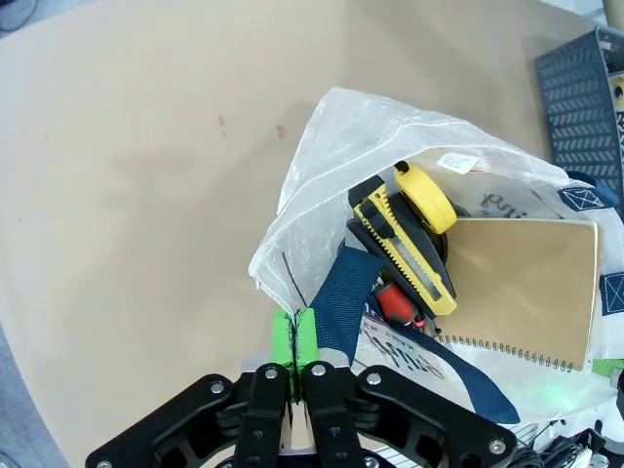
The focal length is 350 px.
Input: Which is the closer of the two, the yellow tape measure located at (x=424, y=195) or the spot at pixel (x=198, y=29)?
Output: The yellow tape measure located at (x=424, y=195).
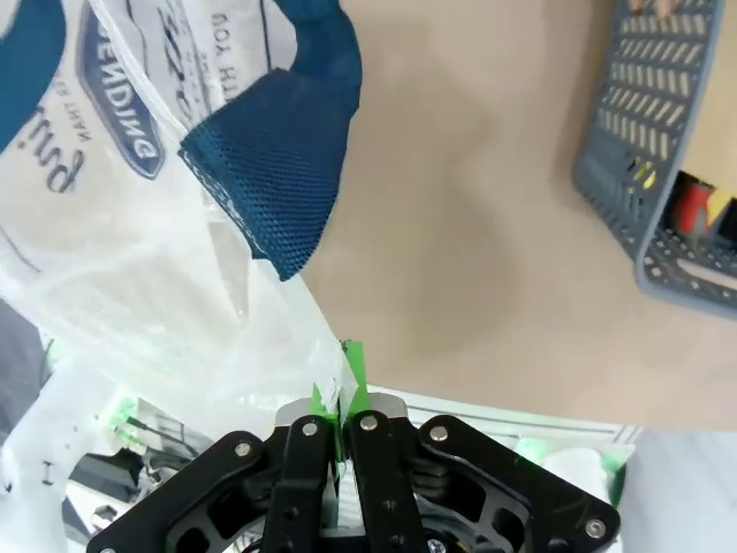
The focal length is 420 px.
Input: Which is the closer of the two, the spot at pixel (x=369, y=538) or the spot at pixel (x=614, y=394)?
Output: The spot at pixel (x=369, y=538).
